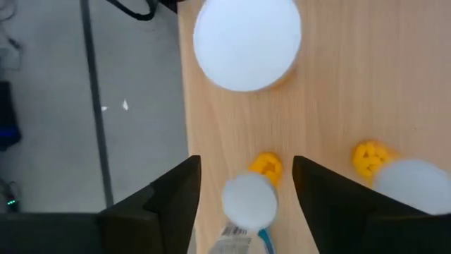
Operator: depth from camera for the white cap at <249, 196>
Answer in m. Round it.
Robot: It's roughly 0.10 m from the lens.
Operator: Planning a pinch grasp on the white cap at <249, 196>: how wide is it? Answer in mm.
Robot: Around 24 mm, I'd say.
